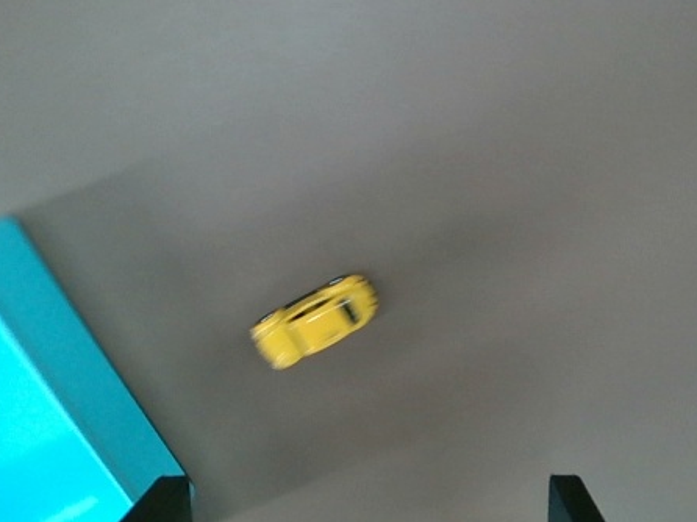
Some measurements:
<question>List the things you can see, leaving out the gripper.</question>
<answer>There is a yellow toy car and part of a bright blue box or tray on a grey surface.</answer>
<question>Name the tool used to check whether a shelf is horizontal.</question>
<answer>A spirit level is used to check whether a shelf is horizontal.</answer>
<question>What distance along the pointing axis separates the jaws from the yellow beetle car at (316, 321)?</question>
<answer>0.334 metres</answer>
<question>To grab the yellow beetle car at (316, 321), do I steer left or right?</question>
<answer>Left</answer>
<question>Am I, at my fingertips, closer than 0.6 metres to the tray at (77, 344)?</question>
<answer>Yes</answer>
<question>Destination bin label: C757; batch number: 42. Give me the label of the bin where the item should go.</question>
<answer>The destination bin label is C757.</answer>
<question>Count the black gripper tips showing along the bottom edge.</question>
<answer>There are two black gripper tips along the bottom edge.</answer>
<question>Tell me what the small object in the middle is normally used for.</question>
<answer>It is normally used as a toy for playing with or collecting.</answer>
